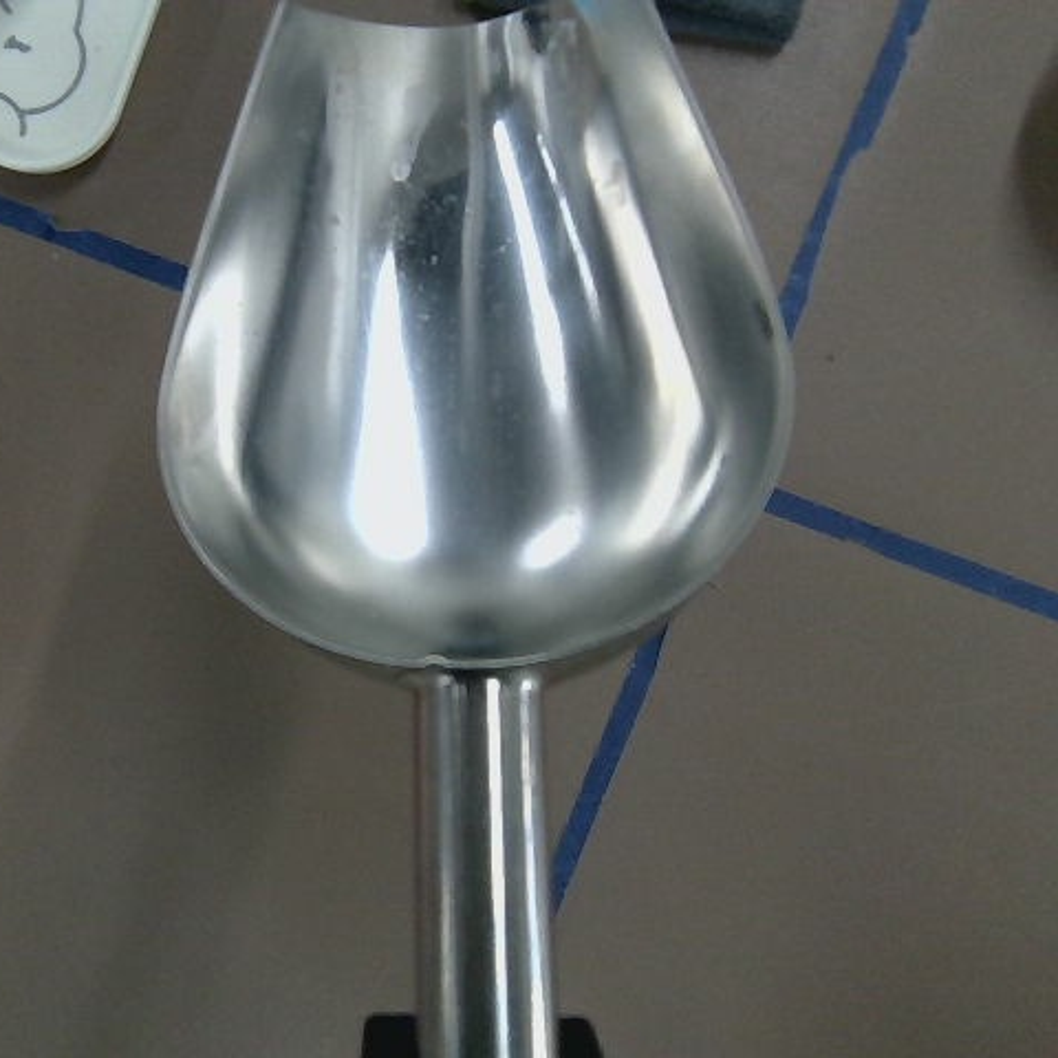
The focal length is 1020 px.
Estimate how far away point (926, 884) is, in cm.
39.1
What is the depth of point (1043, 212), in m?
0.375
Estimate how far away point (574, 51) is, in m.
0.190
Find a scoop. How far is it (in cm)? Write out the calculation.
Pixel: (474, 391)
Opposite edges: (159, 414), (708, 579)
Apparent size = √((708 − 159)² + (579 − 414)²) = 573 px
Actual size ≈ 9.5 cm
Depth = focal length × actual size / apparent size = 1020 × 9.5 / 573 = 16.9 cm
